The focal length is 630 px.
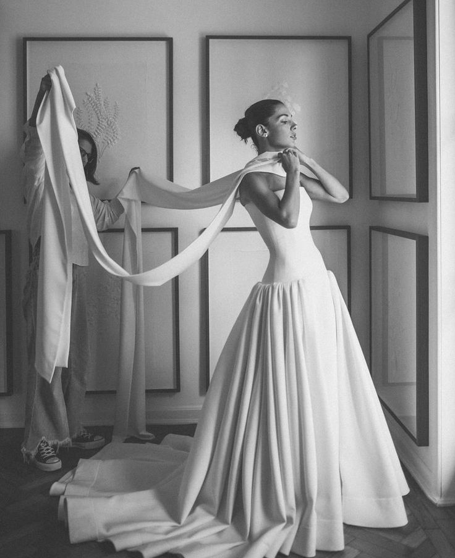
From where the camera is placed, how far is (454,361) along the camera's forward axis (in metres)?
2.57

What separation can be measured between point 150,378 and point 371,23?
7.74ft

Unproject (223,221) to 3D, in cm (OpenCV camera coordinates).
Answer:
(-2, -23, 258)

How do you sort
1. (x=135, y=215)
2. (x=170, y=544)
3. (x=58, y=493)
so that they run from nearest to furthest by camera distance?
(x=170, y=544) < (x=58, y=493) < (x=135, y=215)

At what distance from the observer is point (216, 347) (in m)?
3.64

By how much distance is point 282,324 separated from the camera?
7.92ft

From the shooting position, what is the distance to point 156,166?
3533 millimetres

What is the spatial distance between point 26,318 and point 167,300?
791mm

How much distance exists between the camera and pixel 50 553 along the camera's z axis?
90.3 inches

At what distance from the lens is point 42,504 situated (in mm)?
2688

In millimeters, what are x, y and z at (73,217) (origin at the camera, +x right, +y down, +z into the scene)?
(-780, -312, 3195)

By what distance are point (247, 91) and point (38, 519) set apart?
7.86 ft

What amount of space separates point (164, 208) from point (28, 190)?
775mm

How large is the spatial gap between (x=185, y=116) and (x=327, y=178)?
110 centimetres

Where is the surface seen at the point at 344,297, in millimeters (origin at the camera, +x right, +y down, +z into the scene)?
(672, 105, 3613)

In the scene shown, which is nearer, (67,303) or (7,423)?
(67,303)

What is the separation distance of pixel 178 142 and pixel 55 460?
71.3 inches

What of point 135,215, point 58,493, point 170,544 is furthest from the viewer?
point 135,215

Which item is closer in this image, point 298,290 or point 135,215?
point 298,290

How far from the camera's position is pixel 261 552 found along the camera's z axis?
2195mm

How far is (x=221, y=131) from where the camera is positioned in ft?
11.5

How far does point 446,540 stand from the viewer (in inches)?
91.7

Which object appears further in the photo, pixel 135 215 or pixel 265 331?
pixel 135 215
